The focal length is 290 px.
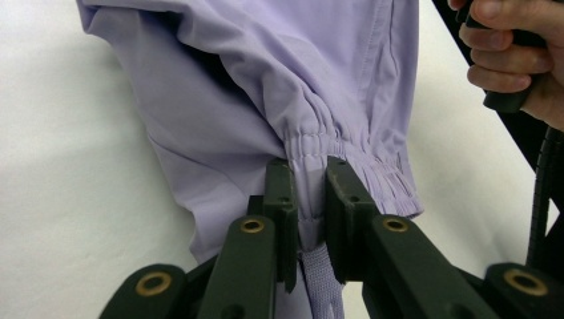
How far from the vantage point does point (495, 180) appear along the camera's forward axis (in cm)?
36.2

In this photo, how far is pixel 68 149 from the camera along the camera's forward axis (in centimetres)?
14.1

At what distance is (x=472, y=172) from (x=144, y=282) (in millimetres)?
380

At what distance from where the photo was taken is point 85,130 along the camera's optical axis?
14.8 cm

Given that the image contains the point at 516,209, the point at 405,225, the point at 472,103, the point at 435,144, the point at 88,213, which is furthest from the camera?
the point at 472,103

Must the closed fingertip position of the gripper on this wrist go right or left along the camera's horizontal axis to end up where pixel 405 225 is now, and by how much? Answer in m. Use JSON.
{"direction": "right", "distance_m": 0.020}

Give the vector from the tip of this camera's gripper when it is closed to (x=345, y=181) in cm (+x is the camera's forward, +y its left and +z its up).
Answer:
(-2.4, -1.0, 0.1)

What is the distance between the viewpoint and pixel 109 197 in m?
0.143

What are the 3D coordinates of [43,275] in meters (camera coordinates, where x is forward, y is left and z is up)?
(0.120, 0.100, -0.049)

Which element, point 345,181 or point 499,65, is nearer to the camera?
point 345,181

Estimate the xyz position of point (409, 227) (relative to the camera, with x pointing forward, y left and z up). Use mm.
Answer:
(69, -30, -16)

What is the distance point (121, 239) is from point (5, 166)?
5.8cm

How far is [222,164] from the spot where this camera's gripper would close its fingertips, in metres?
0.039

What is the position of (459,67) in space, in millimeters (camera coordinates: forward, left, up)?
(433, -268, 140)

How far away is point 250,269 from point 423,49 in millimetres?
426

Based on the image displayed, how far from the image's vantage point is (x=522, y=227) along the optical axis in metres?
0.353

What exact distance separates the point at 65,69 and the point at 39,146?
0.046 m

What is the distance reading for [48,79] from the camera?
0.482 ft

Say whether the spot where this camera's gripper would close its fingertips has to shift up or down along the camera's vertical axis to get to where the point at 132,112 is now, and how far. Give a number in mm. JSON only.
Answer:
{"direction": "up", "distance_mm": 34}

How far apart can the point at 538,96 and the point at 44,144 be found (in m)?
0.312

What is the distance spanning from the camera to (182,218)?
158 millimetres

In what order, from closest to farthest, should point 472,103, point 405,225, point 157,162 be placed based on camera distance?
point 405,225 → point 157,162 → point 472,103

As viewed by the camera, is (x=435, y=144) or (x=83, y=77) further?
(x=435, y=144)

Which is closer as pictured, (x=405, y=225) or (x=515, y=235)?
(x=405, y=225)

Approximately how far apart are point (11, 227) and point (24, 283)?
0.078ft

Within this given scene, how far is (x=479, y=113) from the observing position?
410 millimetres

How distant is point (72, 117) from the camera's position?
14.6cm
